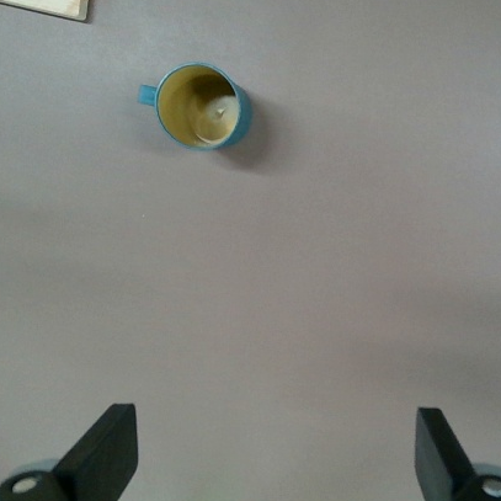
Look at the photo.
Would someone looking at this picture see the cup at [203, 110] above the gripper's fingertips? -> yes
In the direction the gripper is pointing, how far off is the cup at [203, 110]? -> about 40.3 cm
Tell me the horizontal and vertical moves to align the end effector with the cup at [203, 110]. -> left: 10.9 cm, up: 16.8 cm
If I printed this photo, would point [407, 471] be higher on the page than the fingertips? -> no
